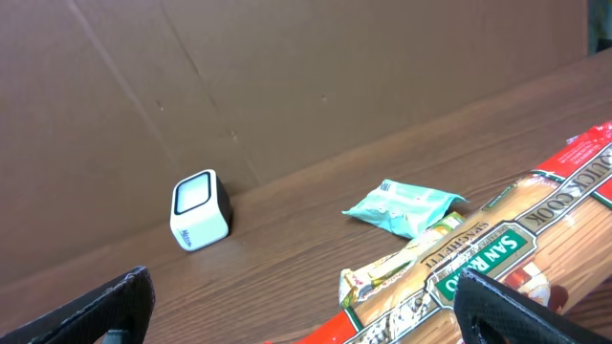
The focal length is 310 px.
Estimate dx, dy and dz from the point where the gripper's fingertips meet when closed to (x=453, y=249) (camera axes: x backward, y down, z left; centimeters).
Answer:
(-12.3, 2.1, -10.6)

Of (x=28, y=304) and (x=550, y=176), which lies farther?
(x=28, y=304)

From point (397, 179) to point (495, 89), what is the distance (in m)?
0.294

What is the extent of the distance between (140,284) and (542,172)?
0.278 metres

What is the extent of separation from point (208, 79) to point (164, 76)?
0.083 meters

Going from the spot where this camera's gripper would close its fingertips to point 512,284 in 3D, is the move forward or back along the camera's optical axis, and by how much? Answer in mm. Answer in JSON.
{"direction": "forward", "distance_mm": 96}

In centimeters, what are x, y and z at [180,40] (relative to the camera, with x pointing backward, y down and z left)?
(-54.8, -23.1, 21.9)

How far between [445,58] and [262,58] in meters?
0.330

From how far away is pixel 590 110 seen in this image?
42.2 centimetres

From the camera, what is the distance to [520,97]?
53.2 centimetres

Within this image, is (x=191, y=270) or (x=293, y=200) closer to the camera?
(x=191, y=270)

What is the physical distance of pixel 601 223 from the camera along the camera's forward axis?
7.63 inches

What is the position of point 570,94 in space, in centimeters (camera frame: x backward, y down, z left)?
(-47.6, -11.9, -41.4)

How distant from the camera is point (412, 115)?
0.602m

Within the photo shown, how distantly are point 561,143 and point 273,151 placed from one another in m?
0.461

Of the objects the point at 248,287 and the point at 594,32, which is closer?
the point at 248,287

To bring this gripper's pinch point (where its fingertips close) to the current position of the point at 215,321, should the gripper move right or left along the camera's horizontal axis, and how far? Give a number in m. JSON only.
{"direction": "left", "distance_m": 0.105}

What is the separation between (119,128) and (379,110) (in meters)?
0.520

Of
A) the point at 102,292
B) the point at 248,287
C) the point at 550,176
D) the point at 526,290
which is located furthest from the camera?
the point at 248,287

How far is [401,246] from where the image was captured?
35.1cm

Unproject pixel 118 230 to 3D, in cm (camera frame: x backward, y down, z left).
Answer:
(-73.3, 14.3, 44.1)

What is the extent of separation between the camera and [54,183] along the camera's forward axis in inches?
26.89

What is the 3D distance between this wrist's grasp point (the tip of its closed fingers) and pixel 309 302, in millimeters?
264

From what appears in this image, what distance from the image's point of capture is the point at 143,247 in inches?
25.07

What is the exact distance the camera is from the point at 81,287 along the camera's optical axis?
0.597 metres

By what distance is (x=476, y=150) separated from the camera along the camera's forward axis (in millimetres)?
452

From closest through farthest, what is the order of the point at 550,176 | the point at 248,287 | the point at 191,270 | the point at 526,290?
1. the point at 526,290
2. the point at 550,176
3. the point at 248,287
4. the point at 191,270
